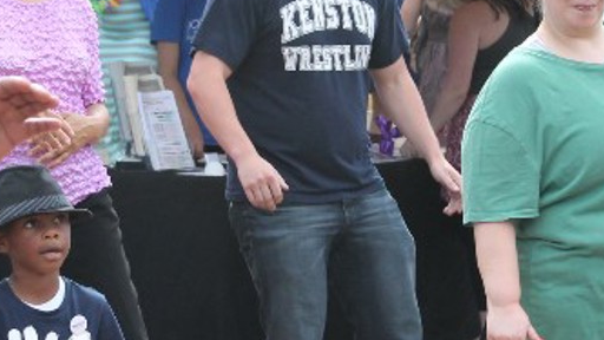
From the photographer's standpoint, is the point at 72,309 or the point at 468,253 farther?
the point at 468,253

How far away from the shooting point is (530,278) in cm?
1058

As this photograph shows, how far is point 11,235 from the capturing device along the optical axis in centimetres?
1136

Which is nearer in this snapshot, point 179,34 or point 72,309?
point 72,309

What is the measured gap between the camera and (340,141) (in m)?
13.4

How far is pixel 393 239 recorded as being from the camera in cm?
1343

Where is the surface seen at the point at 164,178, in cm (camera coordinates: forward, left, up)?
(1786, 56, -4)

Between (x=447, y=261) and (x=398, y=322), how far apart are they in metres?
6.54

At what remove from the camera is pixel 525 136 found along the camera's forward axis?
1041 cm

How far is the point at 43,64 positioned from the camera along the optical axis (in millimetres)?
12397

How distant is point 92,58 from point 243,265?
5.21m

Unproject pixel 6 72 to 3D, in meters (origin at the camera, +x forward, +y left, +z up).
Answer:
(12.41, 0.84, 0.28)

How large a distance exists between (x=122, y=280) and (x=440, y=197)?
7083mm

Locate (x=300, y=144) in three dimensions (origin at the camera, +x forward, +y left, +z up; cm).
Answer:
(1333, 1, 8)

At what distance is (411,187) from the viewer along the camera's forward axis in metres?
19.1

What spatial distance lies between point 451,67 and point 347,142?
494 cm

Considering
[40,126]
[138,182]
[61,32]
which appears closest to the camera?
[40,126]

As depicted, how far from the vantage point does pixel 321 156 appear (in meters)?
13.3

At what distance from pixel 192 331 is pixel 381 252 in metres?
4.66

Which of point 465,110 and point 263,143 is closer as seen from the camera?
point 263,143

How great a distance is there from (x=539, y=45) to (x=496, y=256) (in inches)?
27.2

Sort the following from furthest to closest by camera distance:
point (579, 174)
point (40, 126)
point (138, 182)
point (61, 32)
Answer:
1. point (138, 182)
2. point (61, 32)
3. point (579, 174)
4. point (40, 126)

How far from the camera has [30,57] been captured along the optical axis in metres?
12.4
